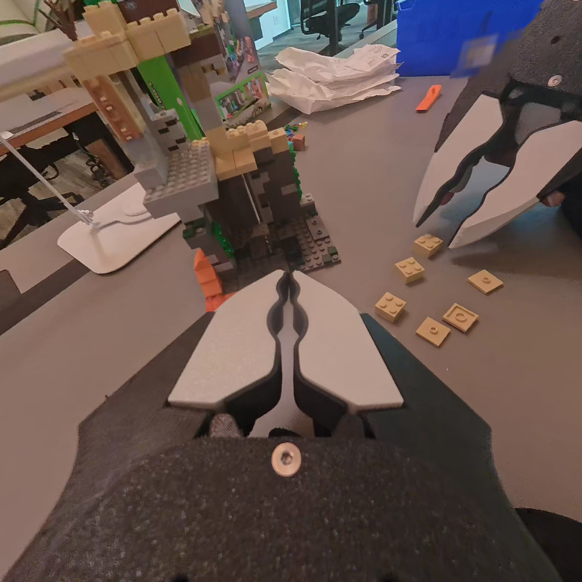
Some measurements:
**Question:** Quick one: depth of point (178, 298)? [metres] A rough figure will do. Answer in a sentence.
**Answer:** I'd estimate 0.24 m.

**Question:** how far apart the partly built model at (249, 188) and point (7, 70)
[metres] A rough figure will do. Tell me briefly.
**Answer:** Straight line: 0.21 m.

**Question:** Depth estimate for point (291, 269), please. [metres] A rough figure will do. Answer in a sentence.
**Answer:** It's roughly 0.23 m from the lens.

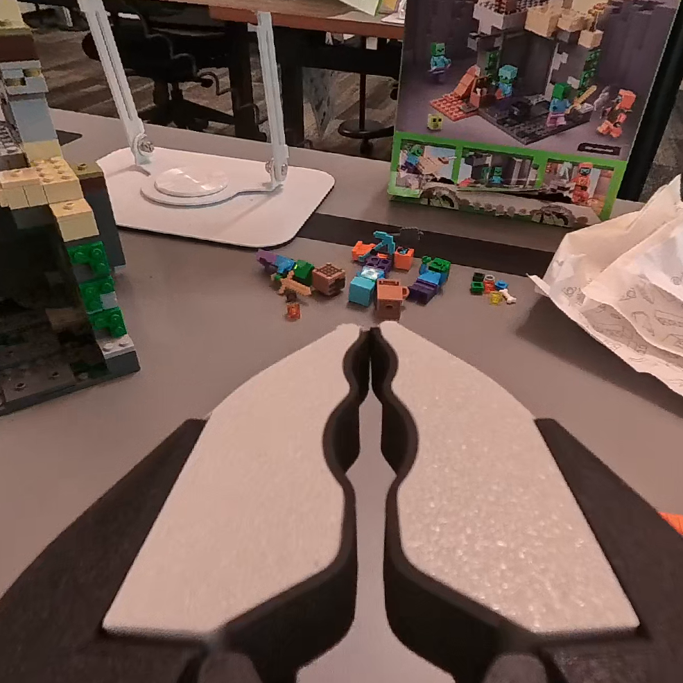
**Question:** Quick one: depth of the green set box at (556, 3)? [metres] A rough figure will do. Answer in a sentence.
**Answer:** I'd estimate 0.40 m.

**Question:** how far apart the green set box at (556, 3) and point (230, 414)
[metres] A rough figure will do. Tell me briefly.
**Answer:** Straight line: 0.43 m.

**Question:** Depth estimate for point (230, 414), please. [metres] A rough figure will do. Answer in a sentence.
**Answer:** It's roughly 0.10 m from the lens.

